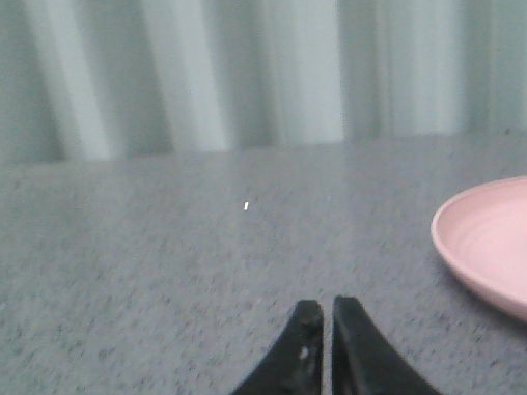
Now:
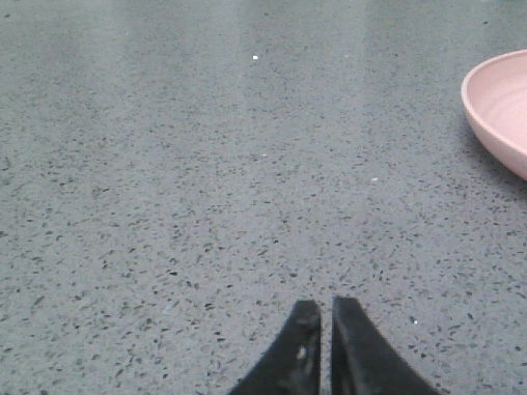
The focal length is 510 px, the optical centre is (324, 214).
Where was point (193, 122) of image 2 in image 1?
[190, 275]
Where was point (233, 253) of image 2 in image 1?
out of view
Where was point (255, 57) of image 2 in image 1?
[246, 205]
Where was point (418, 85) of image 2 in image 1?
[396, 220]
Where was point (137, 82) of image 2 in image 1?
[138, 240]
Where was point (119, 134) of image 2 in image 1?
[122, 293]
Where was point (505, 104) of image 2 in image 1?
[475, 234]
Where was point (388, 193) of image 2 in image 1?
hidden
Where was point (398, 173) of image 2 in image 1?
[384, 309]
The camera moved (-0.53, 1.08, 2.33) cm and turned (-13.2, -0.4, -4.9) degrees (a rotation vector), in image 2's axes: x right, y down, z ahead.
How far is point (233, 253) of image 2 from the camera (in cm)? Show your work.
Same point in image 1: out of view, so can't triangulate
Estimated depth: about 21.0 cm
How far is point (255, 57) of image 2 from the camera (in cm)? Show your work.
Same point in image 1: (246, 205)
Lens distortion: small
Without the rotation = (246, 205) rotated by (13.2, 0.4, 4.9) degrees = (253, 78)
Parallax in y = 78 - 57 = 21 px
Pixels from centre = 78 - 214 = -136 px
Depth = (focal length * move down - pixels from centre * move ahead) / parallax = (510 * 1.08 - (-136) * 2.33) / 21 = (550.8 - (-316.88)) / 21 = 867.68 / 21 = 41.3 cm
